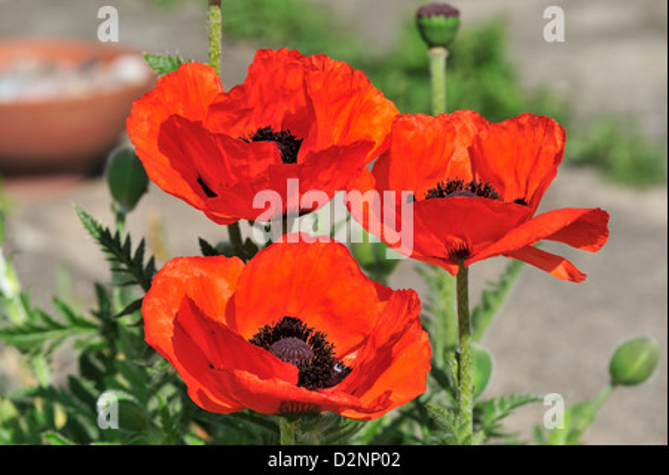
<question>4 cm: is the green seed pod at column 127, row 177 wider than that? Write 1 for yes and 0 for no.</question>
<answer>0</answer>
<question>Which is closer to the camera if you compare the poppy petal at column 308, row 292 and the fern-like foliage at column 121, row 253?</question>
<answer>The poppy petal</answer>
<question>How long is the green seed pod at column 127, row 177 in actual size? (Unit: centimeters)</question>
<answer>About 3.3 cm</answer>
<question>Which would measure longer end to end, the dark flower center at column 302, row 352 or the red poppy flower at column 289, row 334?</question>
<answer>The red poppy flower</answer>
